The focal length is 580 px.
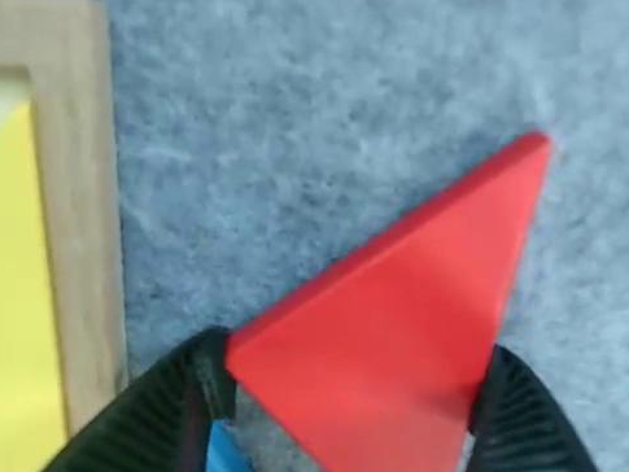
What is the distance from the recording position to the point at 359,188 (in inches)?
4.02

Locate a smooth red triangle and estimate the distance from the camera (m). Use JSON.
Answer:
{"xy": [402, 341], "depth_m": 0.104}

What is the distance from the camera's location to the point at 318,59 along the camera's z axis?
0.093m

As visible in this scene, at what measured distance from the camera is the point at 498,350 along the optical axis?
109 millimetres

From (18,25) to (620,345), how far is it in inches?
4.73

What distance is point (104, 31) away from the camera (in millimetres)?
88

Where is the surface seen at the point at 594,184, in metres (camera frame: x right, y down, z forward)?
(0.048, -0.009, 0.103)

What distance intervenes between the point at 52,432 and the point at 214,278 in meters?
0.044

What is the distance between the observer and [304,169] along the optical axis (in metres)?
0.101

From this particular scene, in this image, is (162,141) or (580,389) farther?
(580,389)

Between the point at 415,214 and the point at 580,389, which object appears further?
the point at 580,389

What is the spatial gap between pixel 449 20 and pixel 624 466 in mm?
105

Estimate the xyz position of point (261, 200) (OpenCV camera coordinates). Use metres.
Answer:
(-0.009, -0.006, 0.103)

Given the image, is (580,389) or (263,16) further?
(580,389)

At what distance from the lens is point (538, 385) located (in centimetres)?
10.1

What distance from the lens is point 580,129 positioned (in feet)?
0.323

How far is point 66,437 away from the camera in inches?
4.48

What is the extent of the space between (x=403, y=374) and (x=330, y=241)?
0.028 metres
